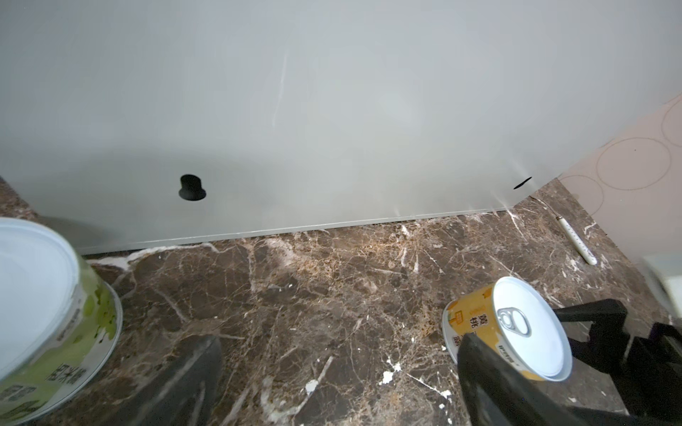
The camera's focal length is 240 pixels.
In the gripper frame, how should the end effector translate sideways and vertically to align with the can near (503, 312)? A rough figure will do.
Right by 136 millimeters and down by 67 millimeters
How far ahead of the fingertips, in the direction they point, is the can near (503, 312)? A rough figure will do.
76 millimeters
